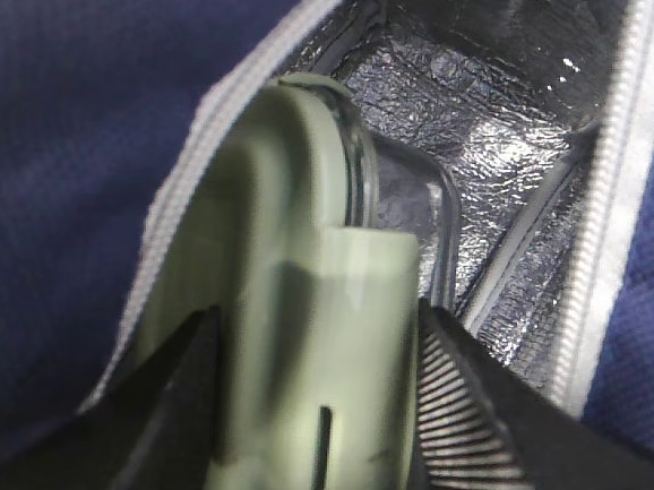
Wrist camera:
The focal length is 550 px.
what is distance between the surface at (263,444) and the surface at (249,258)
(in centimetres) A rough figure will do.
3

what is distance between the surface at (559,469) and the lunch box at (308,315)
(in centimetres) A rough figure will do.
5

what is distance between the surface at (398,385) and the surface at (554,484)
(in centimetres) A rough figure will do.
4

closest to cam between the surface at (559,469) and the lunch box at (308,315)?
surface at (559,469)

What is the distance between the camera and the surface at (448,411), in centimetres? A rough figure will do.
9

